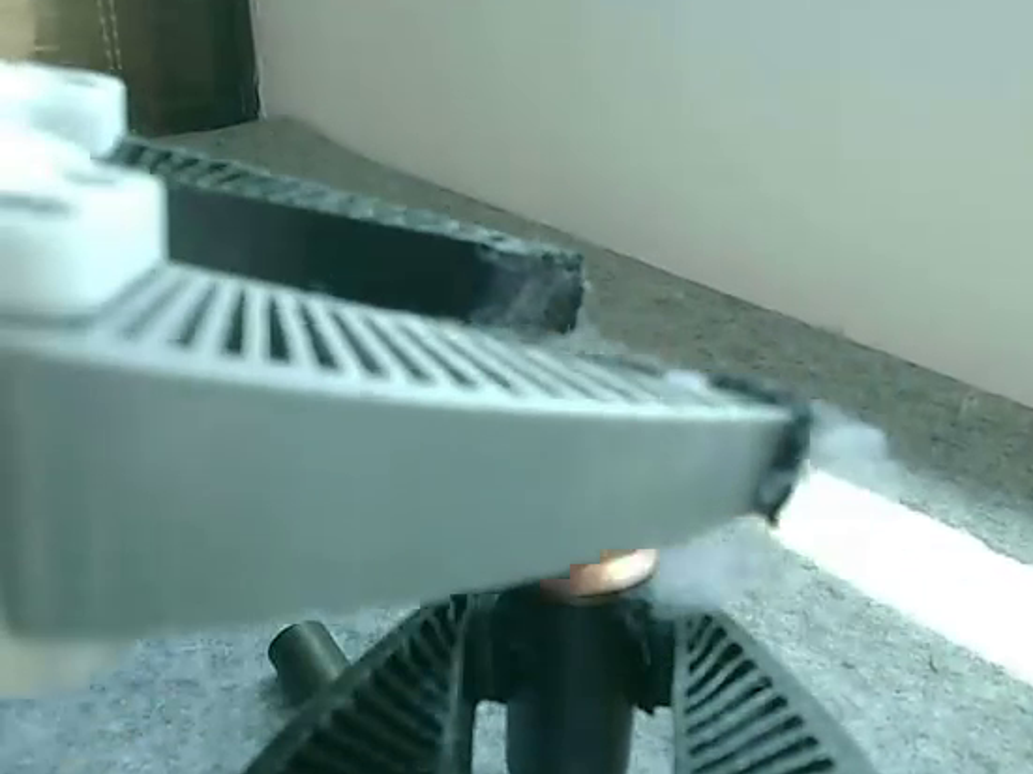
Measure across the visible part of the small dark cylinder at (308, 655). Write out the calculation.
True size: about 1.8 cm
Opposite edges: (278, 676), (332, 640)
Size in the image = sqrt((332 - 278)^2 + (676 - 640)^2) = 65 px
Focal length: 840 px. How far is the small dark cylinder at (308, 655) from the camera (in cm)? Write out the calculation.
Depth = focal length * true size / size in the image = 840 * 1.8 / 65 = 23.3 cm
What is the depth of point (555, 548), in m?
0.07
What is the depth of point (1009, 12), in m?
0.39
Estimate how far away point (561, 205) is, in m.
0.57
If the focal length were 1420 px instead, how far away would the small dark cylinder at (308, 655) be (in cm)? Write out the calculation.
Depth = focal length * true size / size in the image = 1420 * 1.8 / 65 = 39.3 cm
